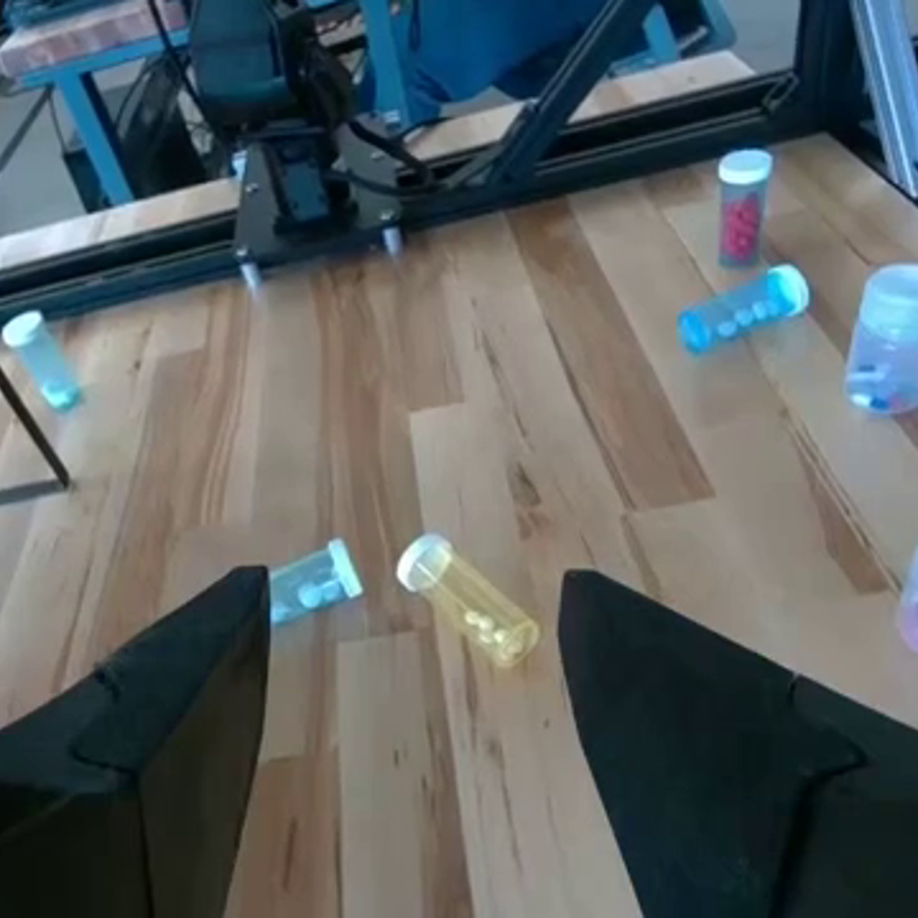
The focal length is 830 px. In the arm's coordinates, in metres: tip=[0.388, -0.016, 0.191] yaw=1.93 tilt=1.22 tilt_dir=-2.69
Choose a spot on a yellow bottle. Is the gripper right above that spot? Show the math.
Yellow bottle: pixel (465, 600)
Spot straight below the gripper: below the image
Gap right in the image ≈ -0.010 m
Gap up in the image ≈ 0.154 m
Image right, in the arm's axes = (cos(yaw), sin(yaw)) = (cos(1.93), sin(1.93)) = (-0.352, 0.936)
Image up, in the arm's axes = (-sin(yaw), cos(yaw)) = (-0.936, -0.352)
Move = gap right × image right + gap up × image up = -0.010 × (-0.352, 0.936) + 0.154 × (-0.936, -0.352) = (-0.141, -0.064) m
Goal = tip + move = (0.388, -0.016) + (-0.141, -0.064) = (0.247, -0.080) m
Length of the move = √((-0.141)² + (-0.064)²) = 0.155 m
Lined up (within 0.02 m)? 0.155 ≥ 0.02, so no
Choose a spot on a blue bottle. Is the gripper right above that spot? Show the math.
Blue bottle: pixel (314, 585)
Spot straight below the gripper: below the image
Gap right in the image ≈ -0.077 m
Gap up in the image ≈ 0.176 m
Image right, in the arm's axes = (cos(yaw), sin(yaw)) = (cos(1.93), sin(1.93)) = (-0.352, 0.936)
Image up, in the arm's axes = (-sin(yaw), cos(yaw)) = (-0.936, -0.352)
Move = gap right × image right + gap up × image up = -0.077 × (-0.352, 0.936) + 0.176 × (-0.936, -0.352) = (-0.138, -0.134) m
Goal = tip + move = (0.388, -0.016) + (-0.138, -0.134) = (0.250, -0.150) m
Length of the move = √((-0.138)² + (-0.134)²) = 0.192 m
Lined up (within 0.02 m)? 0.192 ≥ 0.02, so no
